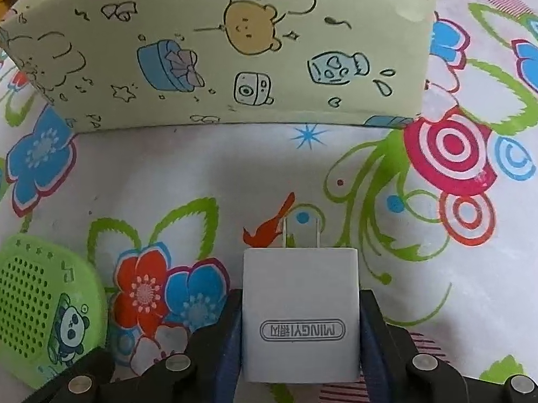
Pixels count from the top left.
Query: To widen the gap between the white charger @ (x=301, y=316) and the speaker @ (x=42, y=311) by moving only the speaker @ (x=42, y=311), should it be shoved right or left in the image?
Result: left
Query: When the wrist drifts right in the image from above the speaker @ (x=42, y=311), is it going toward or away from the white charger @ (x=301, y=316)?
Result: toward
